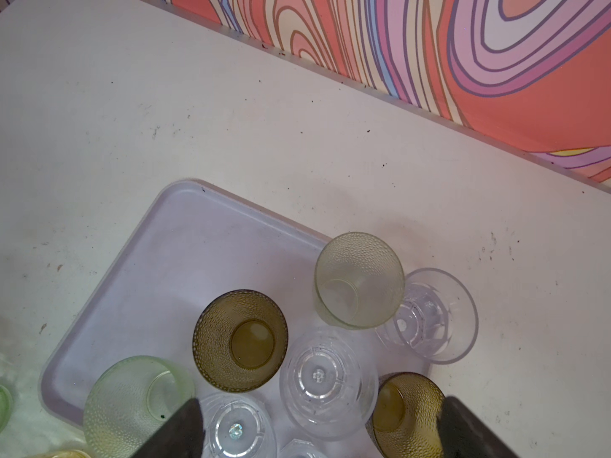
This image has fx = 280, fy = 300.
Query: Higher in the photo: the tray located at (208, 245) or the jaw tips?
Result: The tray located at (208, 245)
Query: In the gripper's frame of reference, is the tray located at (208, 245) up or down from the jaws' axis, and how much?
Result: Down: 0.062 metres
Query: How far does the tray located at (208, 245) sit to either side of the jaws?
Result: Left: 0.142 metres
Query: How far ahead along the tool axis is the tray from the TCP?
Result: 0.257 metres
